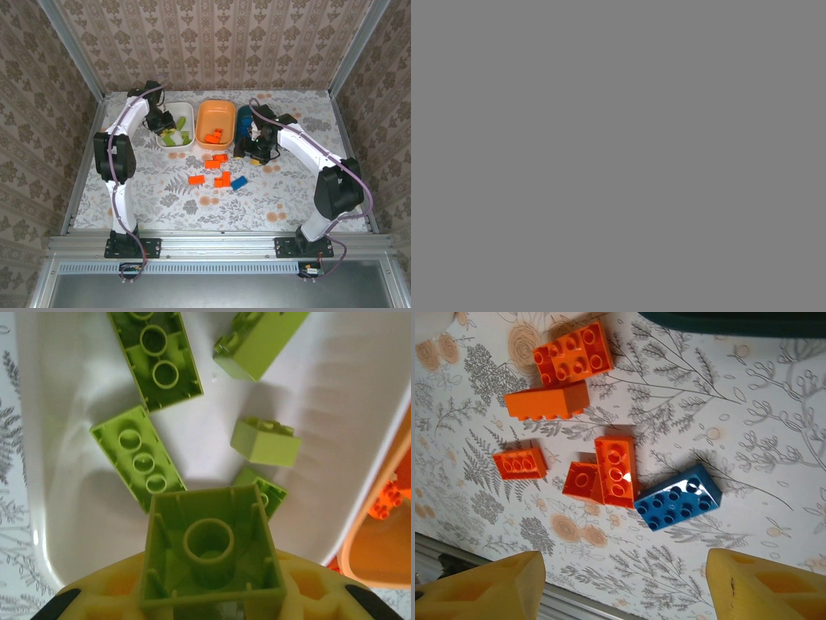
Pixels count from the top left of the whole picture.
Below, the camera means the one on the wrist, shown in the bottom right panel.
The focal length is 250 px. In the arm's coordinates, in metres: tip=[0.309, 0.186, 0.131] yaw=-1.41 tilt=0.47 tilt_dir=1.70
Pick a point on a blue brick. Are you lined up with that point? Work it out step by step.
Blue brick: at (678, 498)
Spot straight below the gripper: (693, 453)
Gap right in the image: about -0.003 m
Gap up in the image: about -0.029 m
Image right, in the arm's axes = (cos(yaw), sin(yaw)) = (cos(-1.41), sin(-1.41)) = (0.160, -0.987)
Image up, in the arm's axes = (-sin(yaw), cos(yaw)) = (0.987, 0.160)
Move = gap right * image right + gap up * image up = -0.003 * (0.160, -0.987) + (-0.029) * (0.987, 0.160) = (-0.029, -0.002) m
Goal = tip + move = (0.309, 0.186) + (-0.029, -0.002) = (0.280, 0.184) m
Length of the move = sqrt((-0.029)^2 + (-0.002)^2) = 0.029 m
Lined up (within 0.02 m)? 0.029 >= 0.02, so no
